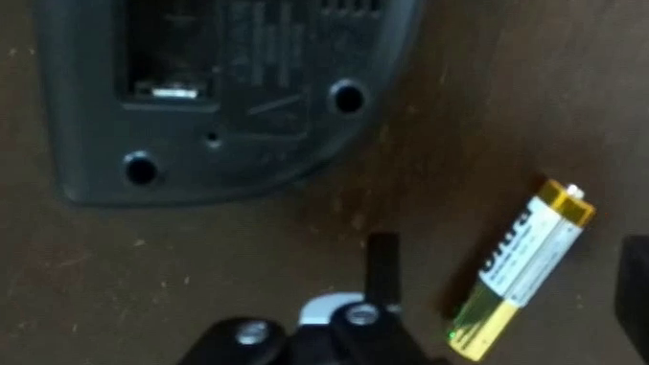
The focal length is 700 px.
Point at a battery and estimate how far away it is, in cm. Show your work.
Pixel: (547, 229)
Endpoints: (494, 252), (539, 286)
Span in pixels = √((539 - 494)² + (286 - 252)²) = 56 px
Real span ≈ 1.4 cm
Depth = focal length × real span / span in pixels = 700 × 1.4 / 56 = 17.5 cm
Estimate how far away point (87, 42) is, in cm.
12.0
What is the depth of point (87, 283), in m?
0.18
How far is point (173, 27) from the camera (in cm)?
12.8
